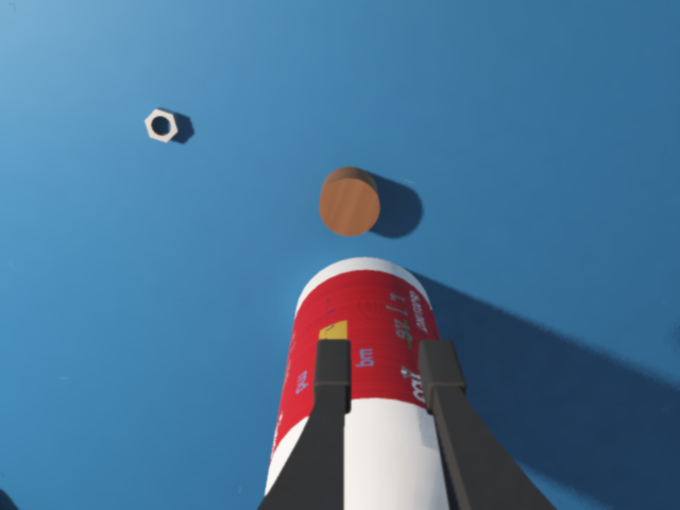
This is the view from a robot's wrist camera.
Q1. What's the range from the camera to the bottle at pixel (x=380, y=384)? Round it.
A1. approximately 19 cm

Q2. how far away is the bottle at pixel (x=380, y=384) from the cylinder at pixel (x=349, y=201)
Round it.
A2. approximately 9 cm

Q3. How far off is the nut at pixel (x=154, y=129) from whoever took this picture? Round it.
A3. approximately 27 cm

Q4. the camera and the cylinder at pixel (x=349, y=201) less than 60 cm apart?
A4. yes

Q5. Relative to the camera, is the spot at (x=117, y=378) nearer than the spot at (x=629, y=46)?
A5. no

